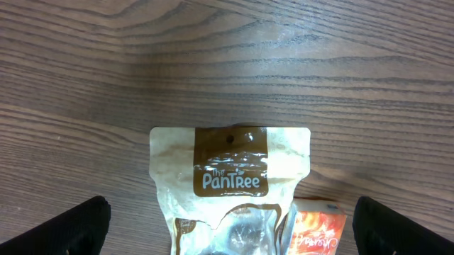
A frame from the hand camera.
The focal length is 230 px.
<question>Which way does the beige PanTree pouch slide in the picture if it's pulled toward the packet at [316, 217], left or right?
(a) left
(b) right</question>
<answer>b</answer>
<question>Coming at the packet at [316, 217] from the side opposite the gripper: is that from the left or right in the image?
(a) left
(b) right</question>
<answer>b</answer>
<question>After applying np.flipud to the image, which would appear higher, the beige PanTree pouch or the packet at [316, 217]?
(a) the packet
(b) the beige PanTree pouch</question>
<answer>a</answer>
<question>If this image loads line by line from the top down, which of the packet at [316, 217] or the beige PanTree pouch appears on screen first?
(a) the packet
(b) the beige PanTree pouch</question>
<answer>b</answer>
